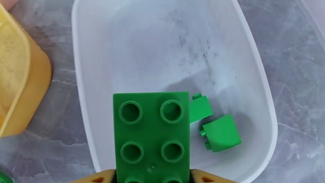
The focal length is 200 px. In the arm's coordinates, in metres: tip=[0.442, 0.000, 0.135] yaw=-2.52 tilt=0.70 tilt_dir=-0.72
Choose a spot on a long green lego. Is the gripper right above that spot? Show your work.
Long green lego: at (151, 151)
Spot straight below the gripper: (154, 178)
Gap right in the image ≈ 0.002 m
Gap up in the image ≈ 0.017 m
Image right, in the arm's axes = (cos(yaw), sin(yaw)) = (cos(-2.52), sin(-2.52)) = (-0.813, -0.582)
Image up, in the arm's axes = (-sin(yaw), cos(yaw)) = (0.582, -0.813)
Move = gap right × image right + gap up × image up = 0.002 × (-0.813, -0.582) + 0.017 × (0.582, -0.813) = (0.008, -0.015) m
New position = tip + move = (0.442, 0.000) + (0.008, -0.015) = (0.450, -0.015) m
Length of the move = √(0.008² + (-0.015)²) = 0.017 m
Lined up (within 0.02 m)? 0.017 < 0.02, so yes
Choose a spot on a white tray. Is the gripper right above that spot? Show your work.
White tray: at (90, 76)
Spot straight below the gripper: (154, 178)
Gap right in the image ≈ -0.076 m
Gap up in the image ≈ 0.071 m
Image right, in the arm's axes = (cos(yaw), sin(yaw)) = (cos(-2.52), sin(-2.52)) = (-0.813, -0.582)
Image up, in the arm's axes = (-sin(yaw), cos(yaw)) = (0.582, -0.813)
Move = gap right × image right + gap up × image up = -0.076 × (-0.813, -0.582) + 0.071 × (0.582, -0.813) = (0.103, -0.013) m
New position = tip + move = (0.442, 0.000) + (0.103, -0.013) = (0.545, -0.013) m
Length of the move = √(0.103² + (-0.013)²) = 0.104 m
Lined up (within 0.02 m)? 0.104 ≥ 0.02, so no
